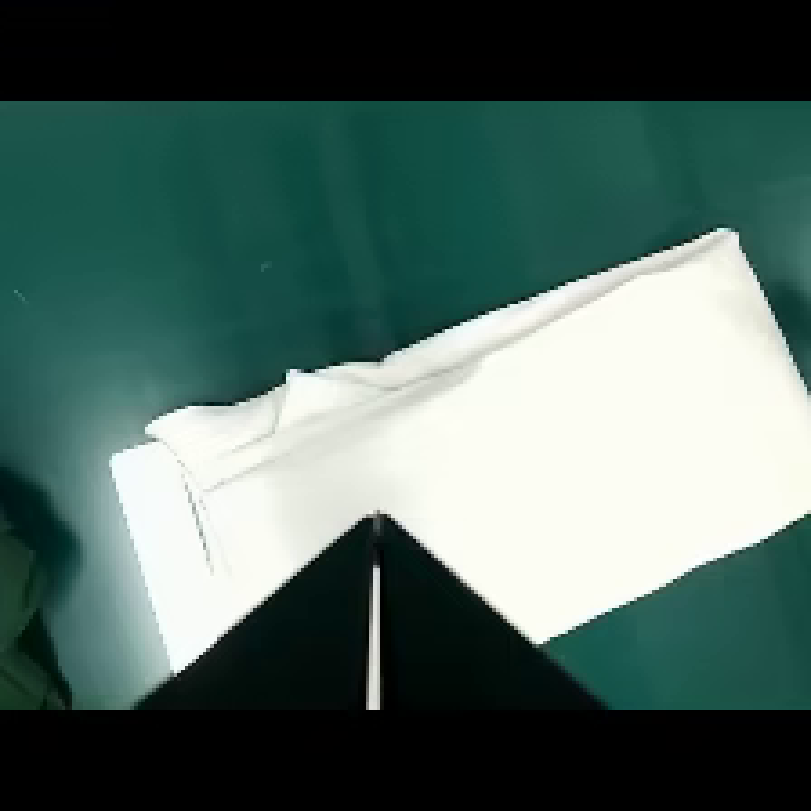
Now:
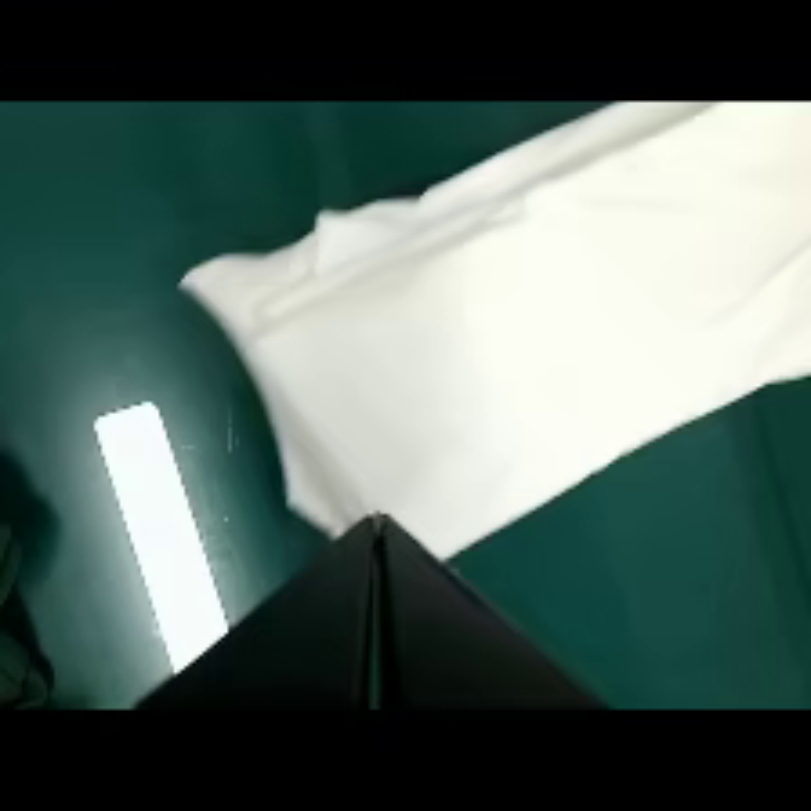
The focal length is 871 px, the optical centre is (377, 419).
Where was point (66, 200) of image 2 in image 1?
[88, 245]
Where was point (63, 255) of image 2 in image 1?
[84, 296]
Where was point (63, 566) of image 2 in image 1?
[81, 591]
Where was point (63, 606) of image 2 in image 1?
[81, 629]
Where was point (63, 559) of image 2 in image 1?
[81, 584]
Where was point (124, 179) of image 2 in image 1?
[142, 224]
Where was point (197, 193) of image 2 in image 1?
[210, 237]
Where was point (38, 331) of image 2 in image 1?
[60, 367]
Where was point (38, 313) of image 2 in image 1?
[60, 350]
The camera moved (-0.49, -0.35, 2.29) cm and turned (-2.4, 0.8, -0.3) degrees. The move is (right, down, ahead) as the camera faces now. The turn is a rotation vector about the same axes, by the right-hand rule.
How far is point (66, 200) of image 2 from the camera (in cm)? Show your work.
Match in image 1: (88, 245)
Lens distortion: small
Without the rotation = (88, 245) rotated by (2.4, -0.8, 0.3) degrees = (73, 204)
Shift in x = 73 - 66 = 7 px, too small to triangulate
Depth: about 44.9 cm
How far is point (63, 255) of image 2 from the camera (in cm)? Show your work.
Match in image 1: (84, 296)
Lens distortion: small
Without the rotation = (84, 296) rotated by (2.4, -0.8, 0.3) degrees = (69, 256)
Shift in x = 69 - 63 = 6 px, too small to triangulate
Depth: about 44.9 cm
